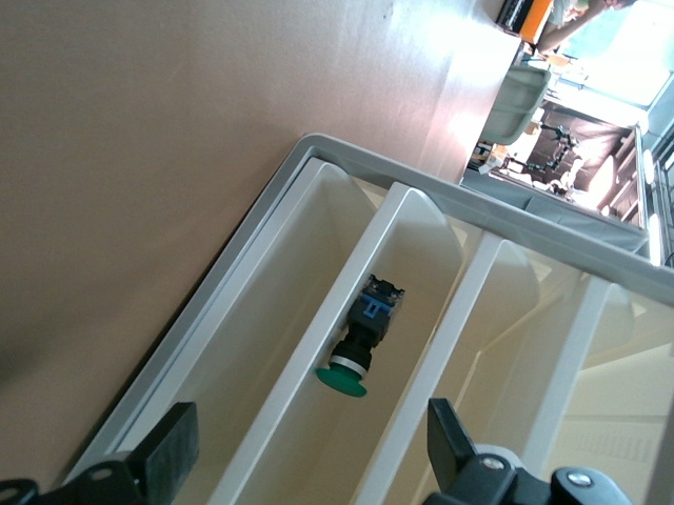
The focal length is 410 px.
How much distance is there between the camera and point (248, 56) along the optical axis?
0.210 meters

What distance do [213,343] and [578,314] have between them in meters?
0.227

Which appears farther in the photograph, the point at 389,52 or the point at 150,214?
the point at 389,52

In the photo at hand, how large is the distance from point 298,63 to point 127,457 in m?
0.227

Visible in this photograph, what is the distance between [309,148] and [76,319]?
0.177 metres

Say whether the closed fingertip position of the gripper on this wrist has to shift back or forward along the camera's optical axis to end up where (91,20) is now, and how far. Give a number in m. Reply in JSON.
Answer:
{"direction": "back", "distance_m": 0.029}

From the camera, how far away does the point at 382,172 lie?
277mm

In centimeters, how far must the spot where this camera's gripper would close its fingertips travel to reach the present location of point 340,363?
11.9

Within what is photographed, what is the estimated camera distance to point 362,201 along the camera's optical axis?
12.18 inches

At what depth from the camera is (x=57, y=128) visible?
14.2 centimetres

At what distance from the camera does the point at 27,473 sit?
0.204 metres

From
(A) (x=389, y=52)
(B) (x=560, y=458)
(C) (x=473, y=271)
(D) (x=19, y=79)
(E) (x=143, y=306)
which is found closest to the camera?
(D) (x=19, y=79)

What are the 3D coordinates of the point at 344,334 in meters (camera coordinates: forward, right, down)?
(0.299, 0.003, 0.056)

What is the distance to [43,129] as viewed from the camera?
0.138m

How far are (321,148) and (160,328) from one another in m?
0.159

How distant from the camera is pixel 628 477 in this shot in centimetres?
25.9

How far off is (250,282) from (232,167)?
0.074 m

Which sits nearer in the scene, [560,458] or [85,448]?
[85,448]

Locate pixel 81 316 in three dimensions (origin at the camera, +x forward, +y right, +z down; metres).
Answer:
(0.189, -0.121, 0.028)

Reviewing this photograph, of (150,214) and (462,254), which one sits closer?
(150,214)

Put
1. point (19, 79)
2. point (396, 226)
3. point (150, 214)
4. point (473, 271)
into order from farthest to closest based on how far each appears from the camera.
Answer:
point (396, 226) → point (473, 271) → point (150, 214) → point (19, 79)

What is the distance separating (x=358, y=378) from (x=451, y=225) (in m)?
0.124

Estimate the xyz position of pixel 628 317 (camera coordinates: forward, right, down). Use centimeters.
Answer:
(27.5, 19.6, 4.1)

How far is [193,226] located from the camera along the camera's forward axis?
9.18 inches

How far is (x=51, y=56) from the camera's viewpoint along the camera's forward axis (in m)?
0.130

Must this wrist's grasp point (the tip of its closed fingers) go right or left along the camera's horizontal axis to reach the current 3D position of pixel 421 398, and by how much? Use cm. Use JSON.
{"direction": "right", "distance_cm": 5.6}

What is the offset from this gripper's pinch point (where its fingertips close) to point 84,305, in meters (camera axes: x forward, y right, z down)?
(0.024, -0.108, -0.040)
